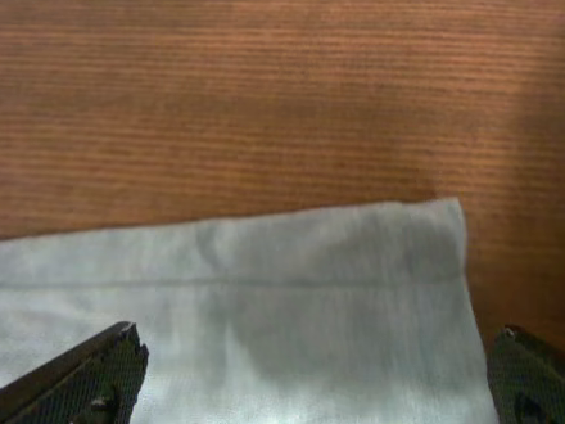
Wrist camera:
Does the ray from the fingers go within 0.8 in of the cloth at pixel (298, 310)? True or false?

true

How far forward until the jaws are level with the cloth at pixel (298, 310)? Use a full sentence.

Moving straight along its axis, the tool tip reaches the level of the cloth at pixel (298, 310) after 2.1 cm.

